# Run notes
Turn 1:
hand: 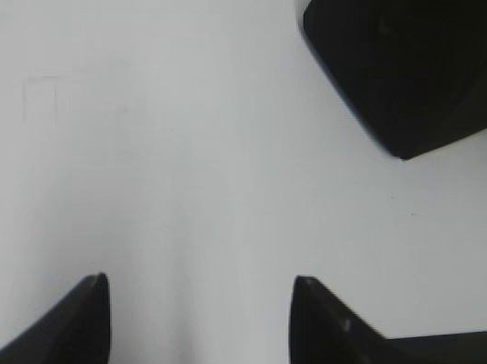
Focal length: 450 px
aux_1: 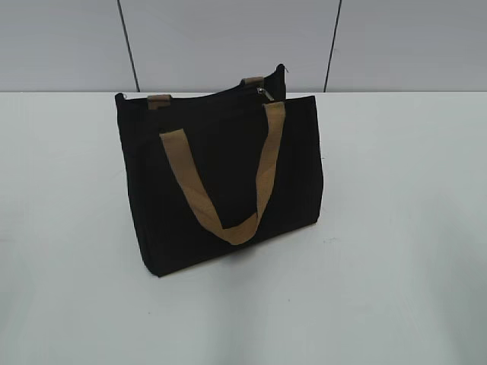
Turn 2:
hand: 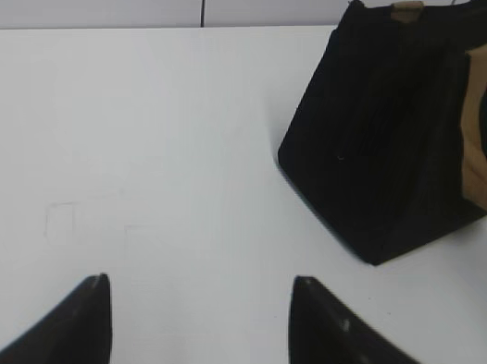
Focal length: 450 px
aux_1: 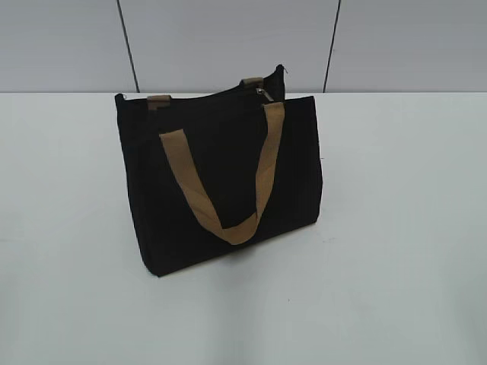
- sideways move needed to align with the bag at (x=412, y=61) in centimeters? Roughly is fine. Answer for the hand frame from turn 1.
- 13 cm to the right
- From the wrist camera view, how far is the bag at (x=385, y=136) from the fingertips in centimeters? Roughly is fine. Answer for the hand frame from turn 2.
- Approximately 26 cm
